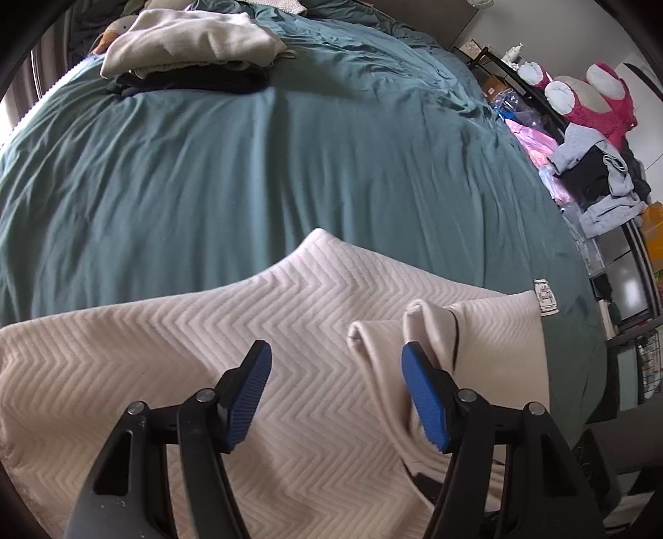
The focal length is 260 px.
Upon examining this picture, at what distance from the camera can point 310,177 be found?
246 mm

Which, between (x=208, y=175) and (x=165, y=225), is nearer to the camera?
(x=165, y=225)

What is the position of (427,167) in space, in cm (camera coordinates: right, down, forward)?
(13.8, -16.4, 33.8)

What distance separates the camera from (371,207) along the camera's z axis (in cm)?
26.1

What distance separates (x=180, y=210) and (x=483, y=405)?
0.762 feet

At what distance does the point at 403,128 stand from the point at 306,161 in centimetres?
22.6

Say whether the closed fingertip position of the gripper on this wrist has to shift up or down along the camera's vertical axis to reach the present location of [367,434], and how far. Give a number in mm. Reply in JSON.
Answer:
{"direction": "down", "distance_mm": 76}

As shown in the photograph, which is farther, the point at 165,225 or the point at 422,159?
the point at 422,159

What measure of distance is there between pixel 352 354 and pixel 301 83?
40.9 centimetres

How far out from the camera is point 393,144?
0.331m

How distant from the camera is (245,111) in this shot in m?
0.253

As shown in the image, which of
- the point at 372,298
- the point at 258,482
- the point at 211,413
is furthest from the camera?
the point at 372,298

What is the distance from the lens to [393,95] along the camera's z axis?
16.69 inches

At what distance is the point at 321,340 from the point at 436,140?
42.3 cm

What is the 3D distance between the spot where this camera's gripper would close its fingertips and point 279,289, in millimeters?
60

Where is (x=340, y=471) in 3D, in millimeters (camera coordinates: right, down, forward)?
(4, 132, 136)

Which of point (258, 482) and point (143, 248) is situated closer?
point (258, 482)

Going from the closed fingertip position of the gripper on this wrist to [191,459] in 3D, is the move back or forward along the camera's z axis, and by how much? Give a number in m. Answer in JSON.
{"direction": "back", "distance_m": 0.089}

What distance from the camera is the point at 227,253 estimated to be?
182 millimetres

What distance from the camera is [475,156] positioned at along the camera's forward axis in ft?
1.443

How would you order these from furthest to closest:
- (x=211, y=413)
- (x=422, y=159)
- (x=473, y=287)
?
(x=422, y=159)
(x=473, y=287)
(x=211, y=413)

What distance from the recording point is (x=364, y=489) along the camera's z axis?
0.133 metres

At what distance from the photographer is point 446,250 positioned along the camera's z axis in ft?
0.910

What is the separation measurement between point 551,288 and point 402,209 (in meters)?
0.346

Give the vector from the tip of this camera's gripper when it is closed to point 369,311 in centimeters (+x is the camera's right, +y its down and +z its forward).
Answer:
(2.6, -1.0, 5.8)

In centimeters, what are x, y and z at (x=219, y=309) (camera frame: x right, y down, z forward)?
(-7.3, 2.0, 14.8)

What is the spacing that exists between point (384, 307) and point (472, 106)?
808mm
